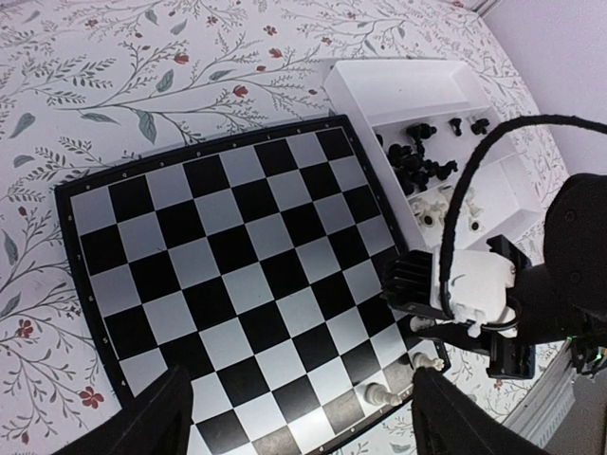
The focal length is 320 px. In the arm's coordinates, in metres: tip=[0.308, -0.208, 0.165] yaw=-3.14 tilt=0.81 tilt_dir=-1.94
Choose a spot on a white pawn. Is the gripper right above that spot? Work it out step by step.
White pawn: pixel (377, 395)
Where the gripper would land: (232, 347)
Gap right in the image ≈ 0.117 m
Gap up in the image ≈ -0.045 m
Image right, in the arm's axes = (cos(yaw), sin(yaw)) = (cos(-3.14), sin(-3.14)) = (-1.000, -0.002)
Image up, in the arm's axes = (-sin(yaw), cos(yaw)) = (0.002, -1.000)
Move = gap right · image right + gap up · image up = 0.117 · (-1.000, -0.002) + (-0.045) · (0.002, -1.000) = (-0.117, 0.045) m
Goal = tip + move = (0.308, -0.208) + (-0.117, 0.045) = (0.191, -0.163) m
Length of the move = √((-0.117)² + 0.045²) = 0.125 m
Lined up (within 0.02 m)? 0.125 ≥ 0.02, so no
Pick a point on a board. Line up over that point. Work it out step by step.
Board: pixel (229, 256)
Where the gripper would land: (232, 347)
Gap right in the image ≈ -0.004 m
Gap up in the image ≈ 0.068 m
Image right, in the arm's axes = (cos(yaw), sin(yaw)) = (cos(-3.14), sin(-3.14)) = (-1.000, -0.002)
Image up, in the arm's axes = (-sin(yaw), cos(yaw)) = (0.002, -1.000)
Move = gap right · image right + gap up · image up = -0.004 · (-1.000, -0.002) + 0.068 · (0.002, -1.000) = (0.004, -0.068) m
Goal = tip + move = (0.308, -0.208) + (0.004, -0.068) = (0.312, -0.276) m
Length of the move = √(0.004² + (-0.068)²) = 0.068 m
Lined up before the move (within 0.02 m)? 0.068 ≥ 0.02, so no
